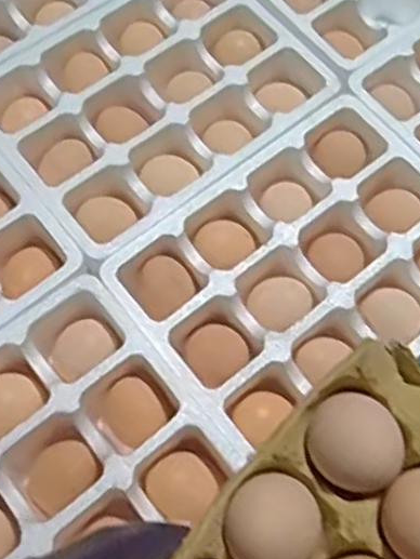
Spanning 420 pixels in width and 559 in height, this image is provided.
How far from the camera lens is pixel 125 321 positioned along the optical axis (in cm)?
51.1

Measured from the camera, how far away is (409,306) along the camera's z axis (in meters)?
0.544

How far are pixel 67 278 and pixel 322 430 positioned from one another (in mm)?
241

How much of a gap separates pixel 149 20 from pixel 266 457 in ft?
1.365

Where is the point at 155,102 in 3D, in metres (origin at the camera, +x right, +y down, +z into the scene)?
(-0.043, -0.141, 0.585)

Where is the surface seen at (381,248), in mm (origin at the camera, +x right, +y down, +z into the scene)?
(124, -23, 539)

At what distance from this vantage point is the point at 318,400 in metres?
0.350

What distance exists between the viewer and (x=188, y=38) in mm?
595

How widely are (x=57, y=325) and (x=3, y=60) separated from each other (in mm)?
217

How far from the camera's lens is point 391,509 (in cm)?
33.1

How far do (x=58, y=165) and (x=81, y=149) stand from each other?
0.86 inches

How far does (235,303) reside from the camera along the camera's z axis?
0.521 meters

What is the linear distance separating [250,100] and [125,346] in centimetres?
21.9

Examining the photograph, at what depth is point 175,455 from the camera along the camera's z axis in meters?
0.510

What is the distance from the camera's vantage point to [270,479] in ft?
1.119

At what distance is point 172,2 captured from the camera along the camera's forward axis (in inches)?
25.42

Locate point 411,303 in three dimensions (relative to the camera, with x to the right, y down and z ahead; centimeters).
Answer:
(14.6, 1.6, 54.4)

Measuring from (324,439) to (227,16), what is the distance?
1.310 ft
